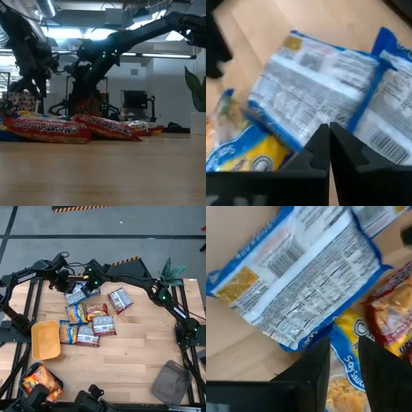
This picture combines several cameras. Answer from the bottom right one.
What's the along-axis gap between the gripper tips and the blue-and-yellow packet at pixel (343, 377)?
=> 6.7 cm or so.
